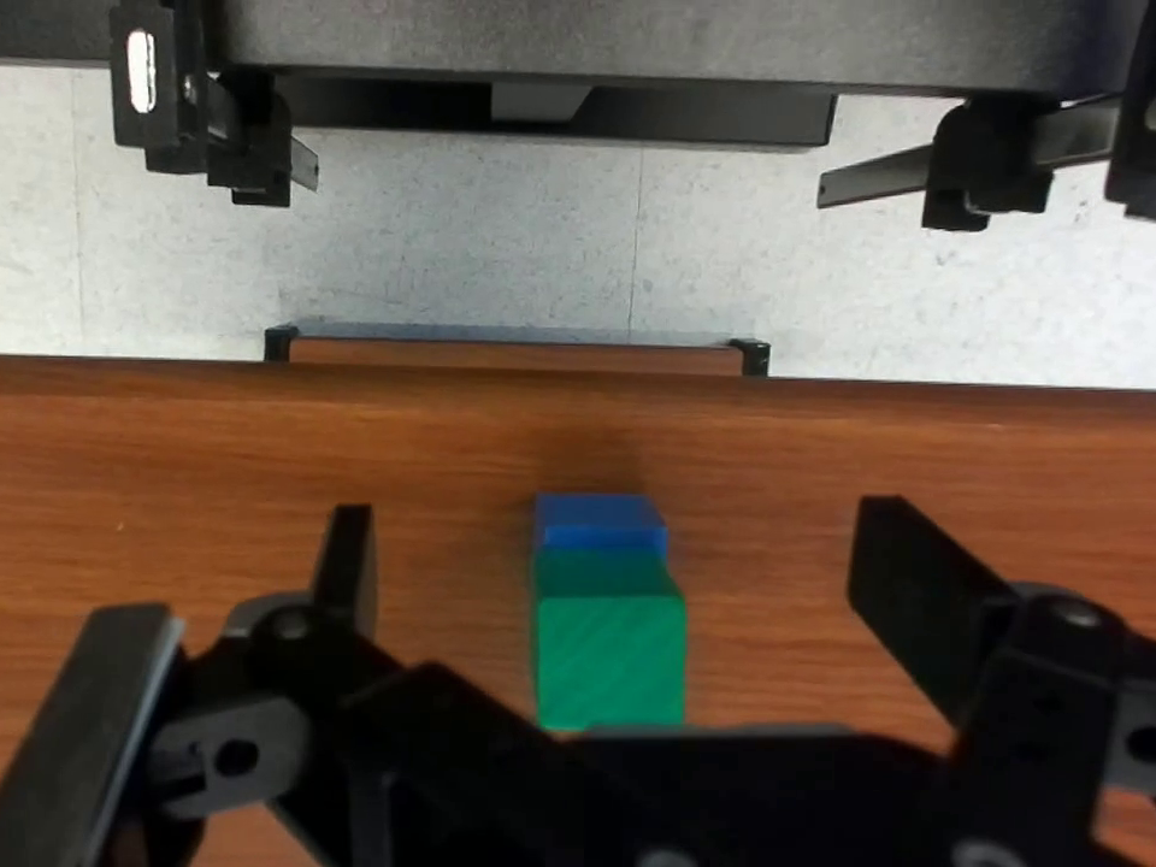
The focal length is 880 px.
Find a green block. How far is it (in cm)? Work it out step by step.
Pixel: (609, 612)
Edges: (532, 640), (685, 640)
Size in pixels = 685 - 532 = 153 px
Real size ≈ 3.0 cm
Distance = focal length · real size / size in pixels = 880 · 3.0 / 153 = 17.3 cm
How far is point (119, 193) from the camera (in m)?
0.995
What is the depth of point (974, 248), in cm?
95.7
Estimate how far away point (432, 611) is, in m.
0.243
